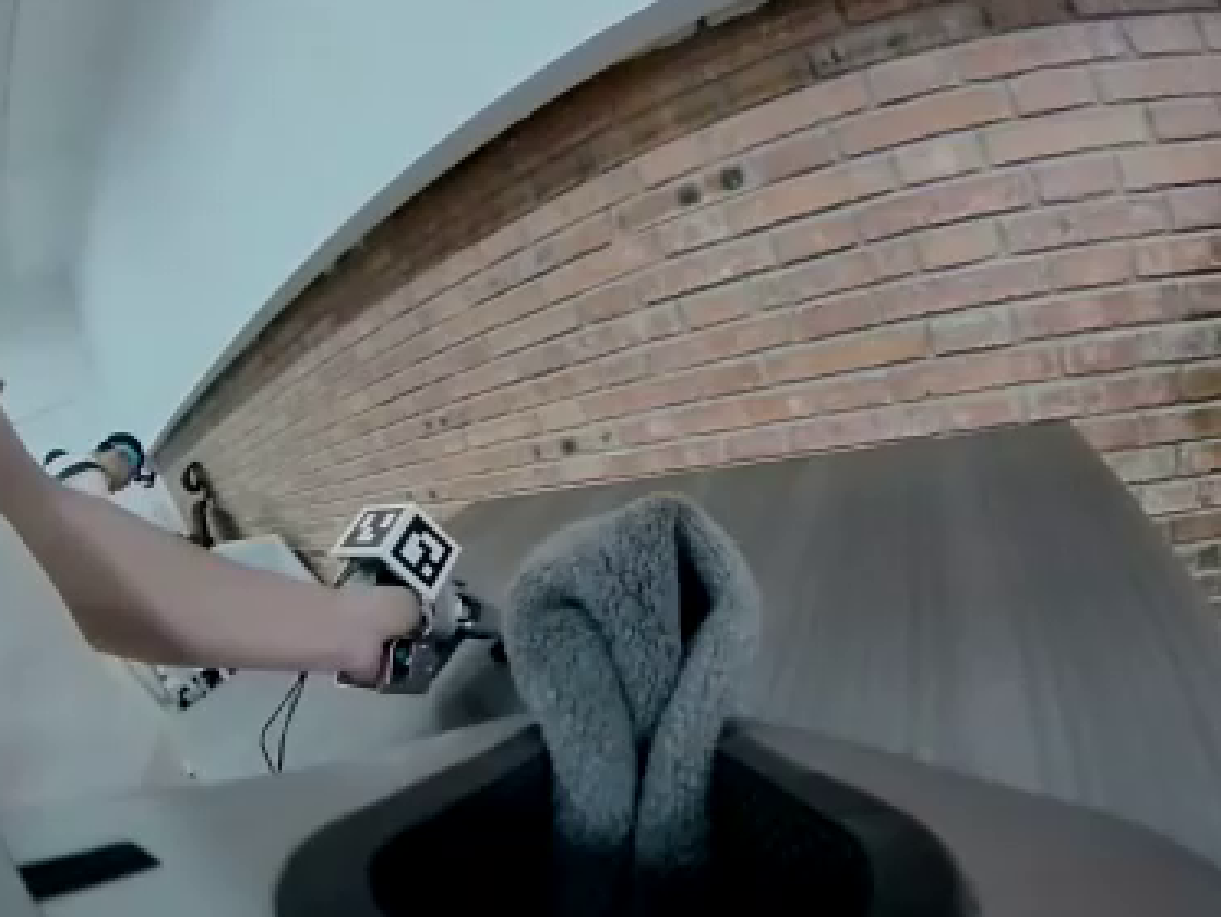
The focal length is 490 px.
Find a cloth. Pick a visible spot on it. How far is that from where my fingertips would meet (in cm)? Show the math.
Where the fingertips would meet: pixel (617, 715), depth ≈ 10.7 cm
Cloth: pixel (633, 617), depth ≈ 9.8 cm
Forward = object depth - fingertip depth = 9.8 - 10.7 = -0.9 cm
Right of the fingertips ≈ 0.4 cm
Down from the fingertips ≈ -2.6 cm
Distance = √(forward² + right² + down²) = √((-0.9)² + 0.4² + (-2.6)²) = 2.8 cm
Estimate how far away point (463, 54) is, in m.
0.611
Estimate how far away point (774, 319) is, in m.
0.734
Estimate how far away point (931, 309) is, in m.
0.627
